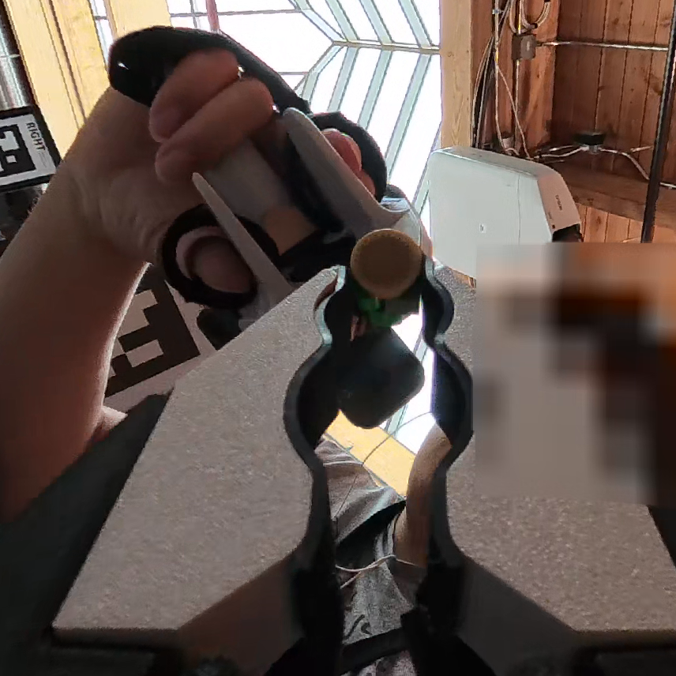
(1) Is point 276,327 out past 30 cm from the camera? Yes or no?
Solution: no
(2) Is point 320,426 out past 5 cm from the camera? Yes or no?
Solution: yes
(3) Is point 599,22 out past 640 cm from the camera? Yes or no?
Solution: no
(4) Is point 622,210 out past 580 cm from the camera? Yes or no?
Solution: no
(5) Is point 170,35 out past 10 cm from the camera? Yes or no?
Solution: yes
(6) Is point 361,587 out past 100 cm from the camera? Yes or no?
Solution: no
